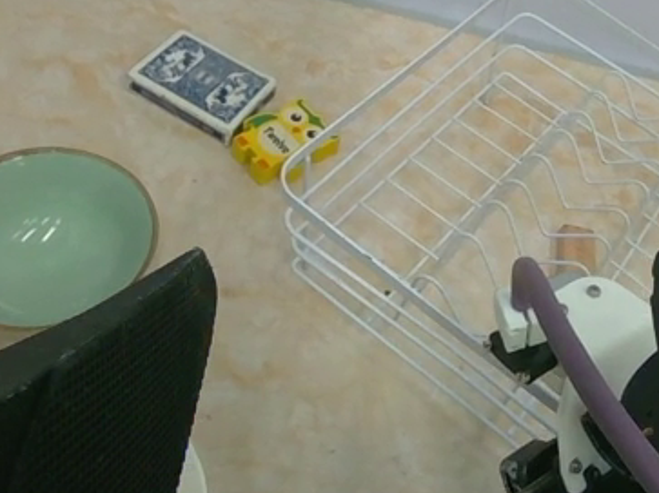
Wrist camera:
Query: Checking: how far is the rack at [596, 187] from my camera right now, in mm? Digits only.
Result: 647
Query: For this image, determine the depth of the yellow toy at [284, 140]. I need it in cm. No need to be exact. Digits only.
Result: 57
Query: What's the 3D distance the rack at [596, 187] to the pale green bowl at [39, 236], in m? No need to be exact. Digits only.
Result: 0.41
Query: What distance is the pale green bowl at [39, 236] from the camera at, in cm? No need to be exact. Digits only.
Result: 47
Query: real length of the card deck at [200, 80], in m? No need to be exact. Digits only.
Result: 0.09
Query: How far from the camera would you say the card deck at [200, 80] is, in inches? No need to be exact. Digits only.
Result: 23
